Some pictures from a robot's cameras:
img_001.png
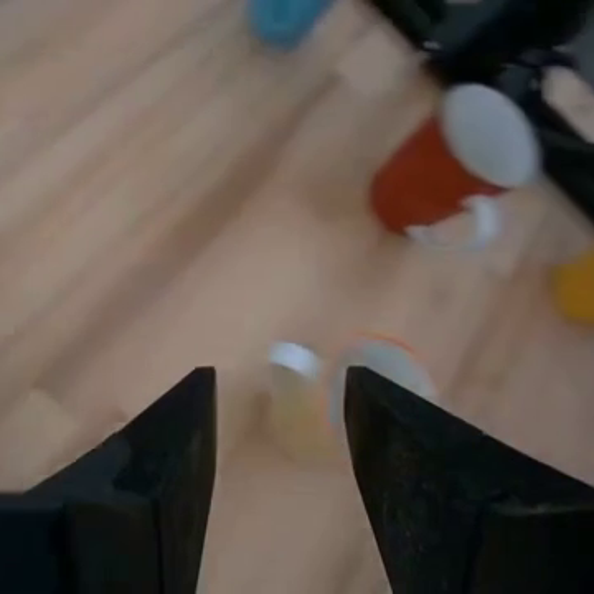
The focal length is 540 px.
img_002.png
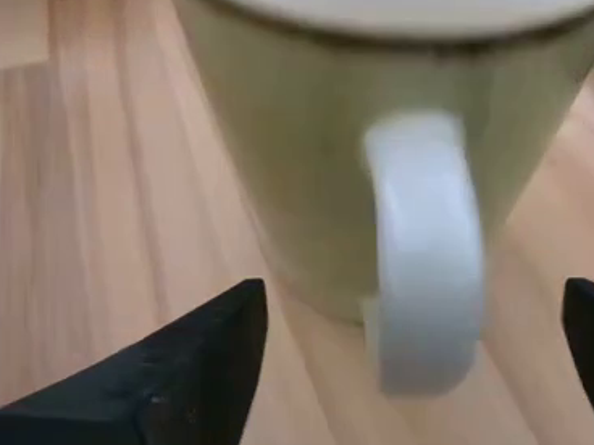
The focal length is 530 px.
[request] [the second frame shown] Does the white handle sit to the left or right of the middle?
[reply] Right.
